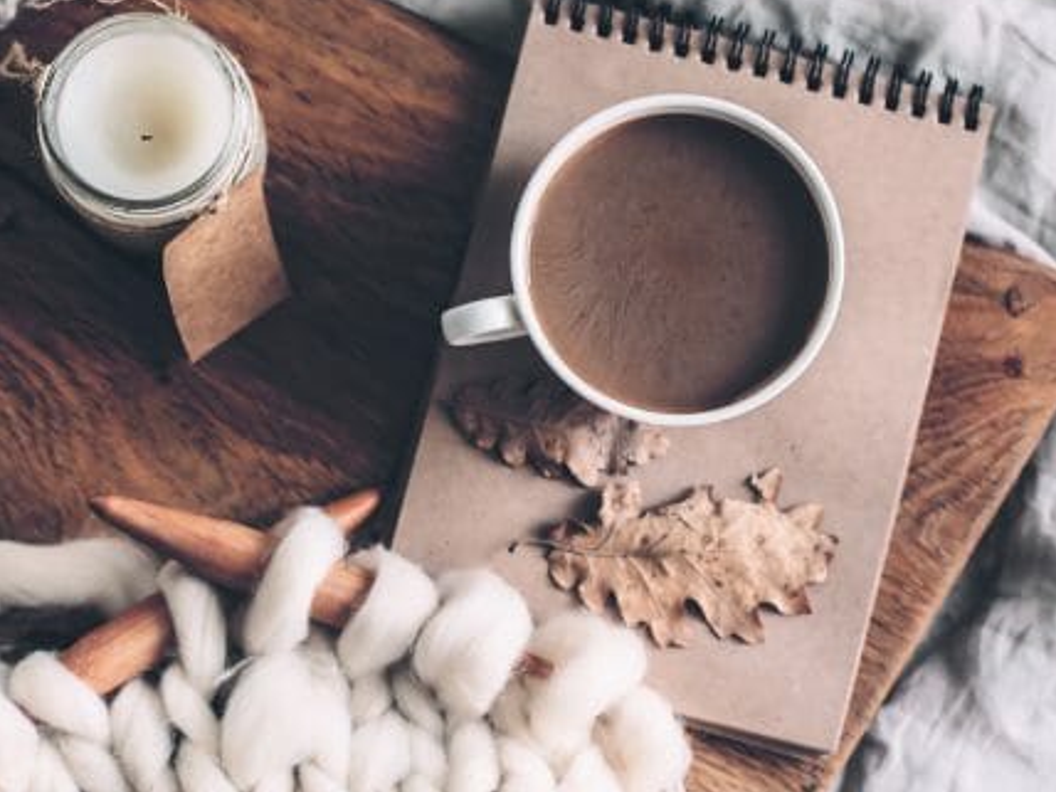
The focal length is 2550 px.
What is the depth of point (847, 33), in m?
0.829
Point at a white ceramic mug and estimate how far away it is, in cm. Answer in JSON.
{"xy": [524, 228], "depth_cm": 74.9}
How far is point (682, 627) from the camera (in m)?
0.775
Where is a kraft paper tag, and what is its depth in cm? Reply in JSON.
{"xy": [223, 270], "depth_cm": 76.2}
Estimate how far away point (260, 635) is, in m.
0.714
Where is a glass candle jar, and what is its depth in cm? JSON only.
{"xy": [146, 127], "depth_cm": 74.8}
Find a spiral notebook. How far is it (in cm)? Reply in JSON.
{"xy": [810, 425], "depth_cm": 78.0}
